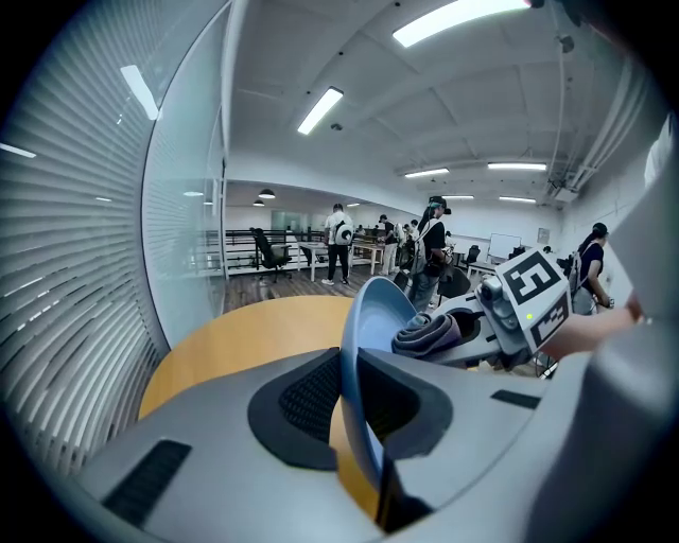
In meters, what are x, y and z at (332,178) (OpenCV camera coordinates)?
(-0.216, -2.428, 3.915)

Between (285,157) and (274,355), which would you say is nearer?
(274,355)

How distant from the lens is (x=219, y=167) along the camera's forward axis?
1.635m

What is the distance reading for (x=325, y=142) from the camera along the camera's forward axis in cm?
345.1

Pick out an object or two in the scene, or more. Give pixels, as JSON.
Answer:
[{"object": "plate", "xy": [372, 318]}]

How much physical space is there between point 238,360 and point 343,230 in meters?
2.645

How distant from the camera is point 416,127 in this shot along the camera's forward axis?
265.5 centimetres

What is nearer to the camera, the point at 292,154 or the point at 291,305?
the point at 291,305

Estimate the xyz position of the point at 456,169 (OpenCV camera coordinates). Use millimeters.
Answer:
(3548, -3097, 3796)

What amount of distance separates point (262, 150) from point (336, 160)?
1915 mm

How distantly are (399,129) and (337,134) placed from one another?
4.854 feet

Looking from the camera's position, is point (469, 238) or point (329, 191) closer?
point (329, 191)

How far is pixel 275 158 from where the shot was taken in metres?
3.033

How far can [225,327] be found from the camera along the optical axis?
51.8 cm

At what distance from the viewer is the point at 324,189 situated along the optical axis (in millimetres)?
3849

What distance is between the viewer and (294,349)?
1.558 feet

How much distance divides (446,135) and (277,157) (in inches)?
152.76

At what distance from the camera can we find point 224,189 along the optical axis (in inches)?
98.75
